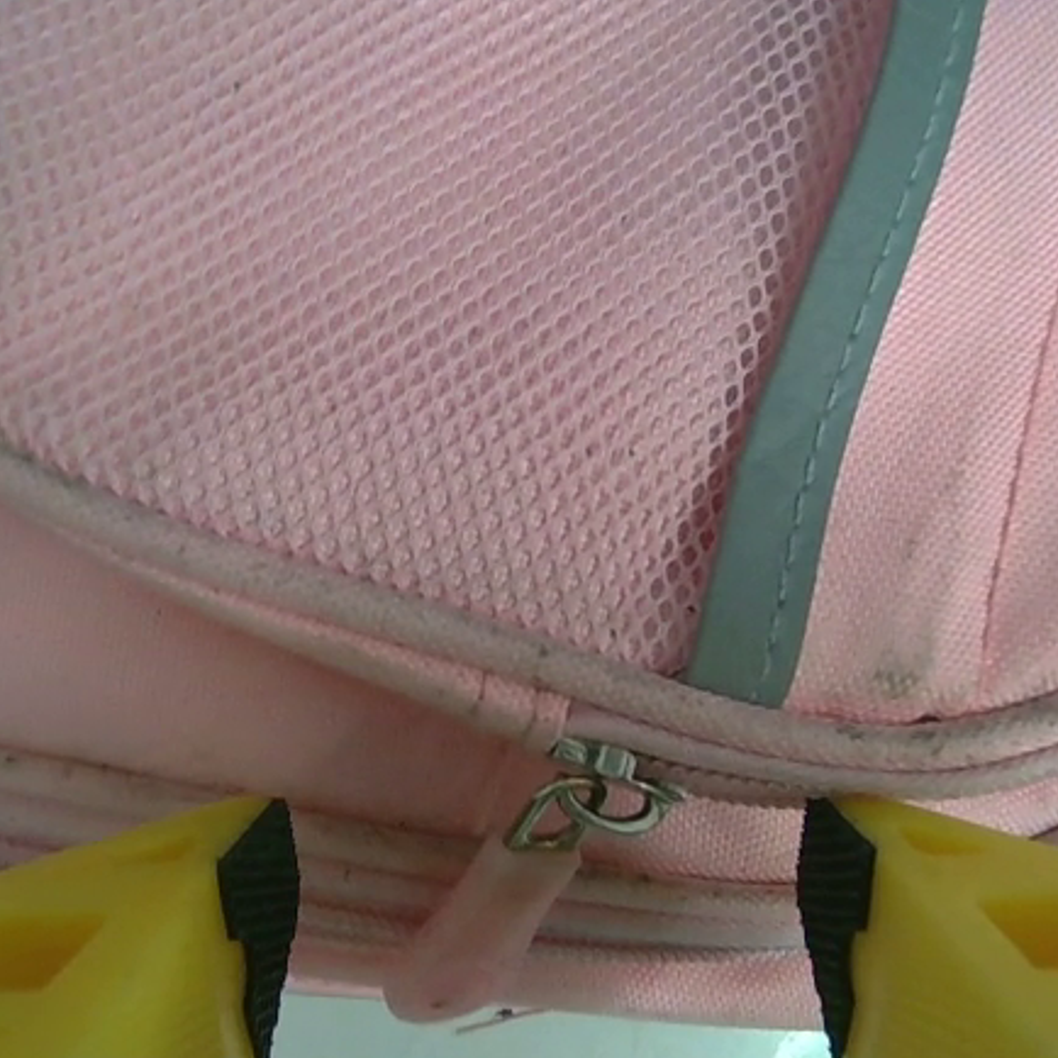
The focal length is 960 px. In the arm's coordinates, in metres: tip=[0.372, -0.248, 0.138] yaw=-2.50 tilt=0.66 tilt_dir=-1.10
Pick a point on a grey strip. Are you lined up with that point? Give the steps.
Grey strip: pixel (837, 344)
Spot straight below the gripper: (548, 845)
Gap right in the picture: about 0.026 m
Gap up in the picture: about 0.047 m
Picture right, in the arm's axes = (cos(yaw), sin(yaw)) = (cos(-2.50), sin(-2.50)) = (-0.801, -0.598)
Picture up, in the arm's axes = (-sin(yaw), cos(yaw)) = (0.598, -0.801)
Move = gap right * picture right + gap up * picture up = 0.026 * (-0.801, -0.598) + 0.047 * (0.598, -0.801) = (0.007, -0.053) m
Goal = tip + move = (0.372, -0.248) + (0.007, -0.053) = (0.379, -0.301) m
Distance to move = sqrt(0.007^2 + (-0.053)^2) = 0.053 m
Lined up (within 0.02 m)? 0.053 >= 0.02, so no
